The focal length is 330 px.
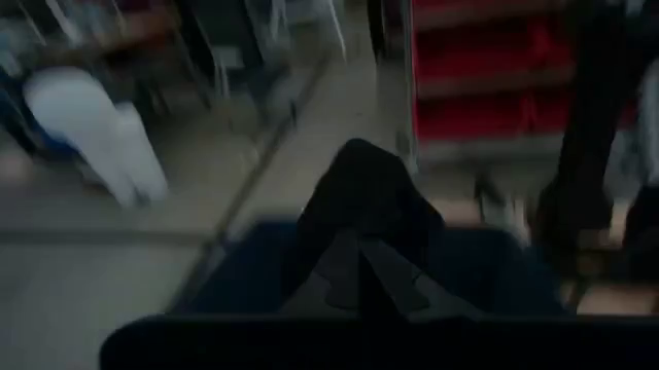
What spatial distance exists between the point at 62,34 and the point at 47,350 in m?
2.251

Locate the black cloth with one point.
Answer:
(359, 195)

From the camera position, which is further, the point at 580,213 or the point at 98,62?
the point at 98,62

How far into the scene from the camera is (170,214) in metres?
2.059

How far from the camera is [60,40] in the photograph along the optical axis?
2.356m

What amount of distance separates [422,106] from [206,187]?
4.823 ft

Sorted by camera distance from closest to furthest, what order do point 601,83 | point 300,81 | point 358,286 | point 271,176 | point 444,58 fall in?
point 358,286 < point 601,83 < point 444,58 < point 271,176 < point 300,81

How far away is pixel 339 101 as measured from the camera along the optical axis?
2979 millimetres

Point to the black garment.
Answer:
(362, 222)

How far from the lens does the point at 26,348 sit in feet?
4.765

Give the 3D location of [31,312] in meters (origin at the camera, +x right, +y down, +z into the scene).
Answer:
(-1.467, 0.606, 1.612)

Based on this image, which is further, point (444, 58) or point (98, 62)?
point (98, 62)

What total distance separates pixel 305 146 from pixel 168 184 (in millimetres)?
1006

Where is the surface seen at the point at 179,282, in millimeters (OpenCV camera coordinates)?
(-735, 450, 1602)

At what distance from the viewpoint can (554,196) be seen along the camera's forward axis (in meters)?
0.454

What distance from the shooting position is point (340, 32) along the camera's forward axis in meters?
3.984

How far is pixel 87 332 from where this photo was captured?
1459 millimetres

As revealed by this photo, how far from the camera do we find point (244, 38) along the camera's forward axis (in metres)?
2.571

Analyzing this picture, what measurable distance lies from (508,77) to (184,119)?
2.785 m
